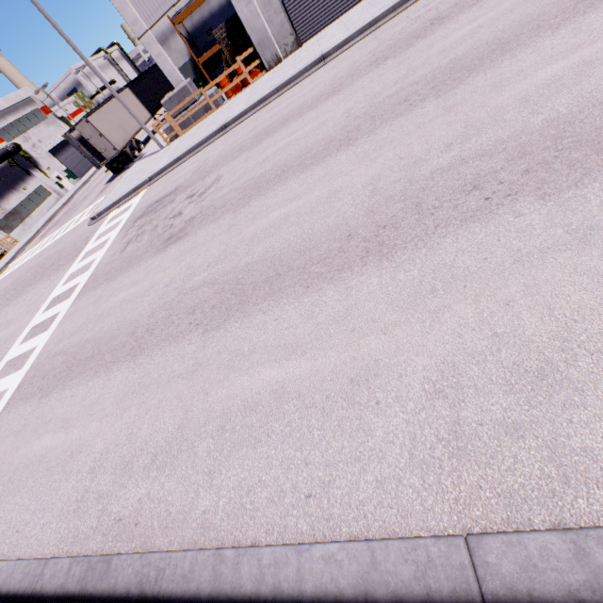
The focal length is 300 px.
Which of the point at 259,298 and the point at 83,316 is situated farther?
the point at 83,316

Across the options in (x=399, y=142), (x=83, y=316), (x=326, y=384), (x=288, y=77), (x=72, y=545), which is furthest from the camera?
(x=288, y=77)

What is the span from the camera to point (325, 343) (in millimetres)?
3695

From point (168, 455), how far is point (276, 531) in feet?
6.32

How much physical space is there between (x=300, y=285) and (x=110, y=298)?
6634mm

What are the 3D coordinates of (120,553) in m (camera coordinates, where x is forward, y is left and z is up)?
(3.35, 2.01, -2.80)

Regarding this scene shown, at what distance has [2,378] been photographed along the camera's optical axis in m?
9.17

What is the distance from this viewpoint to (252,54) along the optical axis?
16812 millimetres

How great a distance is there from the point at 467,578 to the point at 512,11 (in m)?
9.70

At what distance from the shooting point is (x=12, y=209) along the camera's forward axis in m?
34.4

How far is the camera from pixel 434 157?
477 cm

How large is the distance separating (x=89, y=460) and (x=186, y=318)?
103 inches

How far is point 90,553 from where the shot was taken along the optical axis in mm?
3617

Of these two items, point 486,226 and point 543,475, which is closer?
point 543,475

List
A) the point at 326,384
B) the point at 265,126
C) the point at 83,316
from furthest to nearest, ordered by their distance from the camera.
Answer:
the point at 265,126, the point at 83,316, the point at 326,384

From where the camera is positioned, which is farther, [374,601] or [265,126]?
[265,126]

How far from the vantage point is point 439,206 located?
13.4 feet

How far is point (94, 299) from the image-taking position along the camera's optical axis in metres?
9.16

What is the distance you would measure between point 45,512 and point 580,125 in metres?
8.97

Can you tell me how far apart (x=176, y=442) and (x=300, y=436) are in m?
1.89

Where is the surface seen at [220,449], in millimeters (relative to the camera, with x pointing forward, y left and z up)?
(3557, 961, -1751)

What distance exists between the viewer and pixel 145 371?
5359 millimetres

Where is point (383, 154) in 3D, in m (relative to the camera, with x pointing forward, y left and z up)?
(5.62, -1.54, 2.75)
